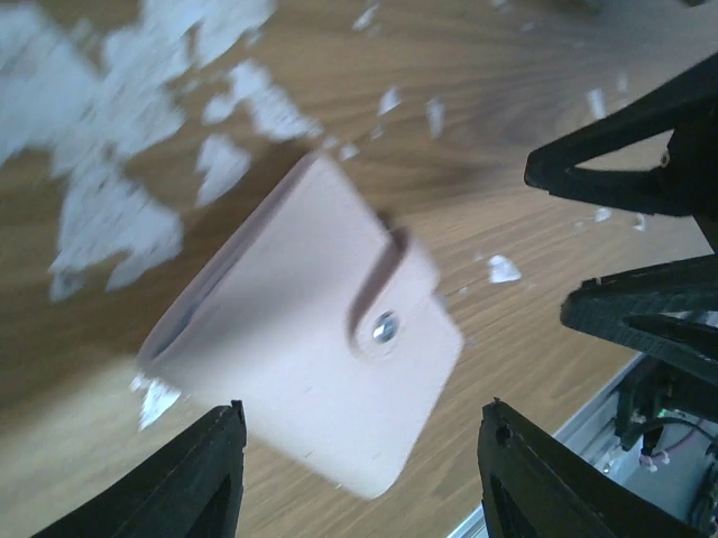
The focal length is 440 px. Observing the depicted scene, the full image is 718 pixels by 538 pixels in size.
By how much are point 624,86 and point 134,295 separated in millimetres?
292

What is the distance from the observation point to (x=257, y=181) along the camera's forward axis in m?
0.13

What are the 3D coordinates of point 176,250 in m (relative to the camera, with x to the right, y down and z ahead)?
(-0.048, -0.006, 0.116)

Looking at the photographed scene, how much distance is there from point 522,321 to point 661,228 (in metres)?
0.21

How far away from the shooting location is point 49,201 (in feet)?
0.32

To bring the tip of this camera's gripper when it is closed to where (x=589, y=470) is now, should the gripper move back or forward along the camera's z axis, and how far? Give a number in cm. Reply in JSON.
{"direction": "back", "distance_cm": 3.2}

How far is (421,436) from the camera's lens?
0.656 feet

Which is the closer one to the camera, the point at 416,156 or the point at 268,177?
the point at 268,177

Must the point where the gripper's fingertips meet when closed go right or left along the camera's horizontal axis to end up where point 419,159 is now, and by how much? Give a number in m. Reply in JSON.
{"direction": "right", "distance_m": 0.022}

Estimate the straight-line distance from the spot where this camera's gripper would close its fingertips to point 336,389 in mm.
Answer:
43

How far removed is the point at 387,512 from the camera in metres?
0.20

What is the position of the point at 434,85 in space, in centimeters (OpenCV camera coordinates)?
(2.9, -7.0, 16.4)

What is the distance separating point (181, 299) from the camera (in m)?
0.12

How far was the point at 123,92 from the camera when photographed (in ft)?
0.33

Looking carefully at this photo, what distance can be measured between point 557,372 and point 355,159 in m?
0.21

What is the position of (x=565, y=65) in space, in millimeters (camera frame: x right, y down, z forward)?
(104, -104, 218)

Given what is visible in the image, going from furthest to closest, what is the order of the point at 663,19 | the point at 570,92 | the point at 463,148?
the point at 663,19, the point at 570,92, the point at 463,148

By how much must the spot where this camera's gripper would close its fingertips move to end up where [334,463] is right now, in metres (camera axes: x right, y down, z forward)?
(-0.008, 0.028, 0.049)

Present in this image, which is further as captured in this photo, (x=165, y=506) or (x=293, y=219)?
(x=293, y=219)

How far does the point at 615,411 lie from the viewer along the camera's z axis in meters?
0.37

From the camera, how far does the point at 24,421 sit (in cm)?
10.1

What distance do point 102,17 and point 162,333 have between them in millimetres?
73

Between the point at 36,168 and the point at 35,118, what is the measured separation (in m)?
0.01

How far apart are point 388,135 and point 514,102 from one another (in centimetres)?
7.9

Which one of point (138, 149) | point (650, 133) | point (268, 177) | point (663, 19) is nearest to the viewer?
point (138, 149)

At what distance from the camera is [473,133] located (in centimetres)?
18.3
